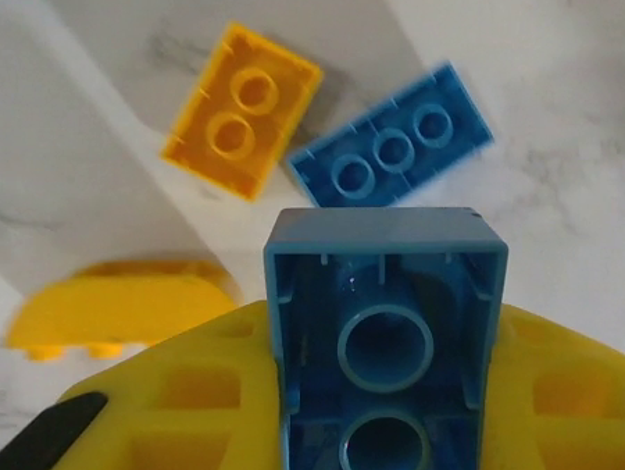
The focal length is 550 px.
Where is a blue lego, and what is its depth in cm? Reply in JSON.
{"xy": [385, 295], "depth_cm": 7.3}
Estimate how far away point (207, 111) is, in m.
0.168
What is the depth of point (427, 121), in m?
0.184
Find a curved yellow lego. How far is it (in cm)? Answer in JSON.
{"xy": [117, 303], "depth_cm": 15.1}
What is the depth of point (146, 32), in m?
0.183
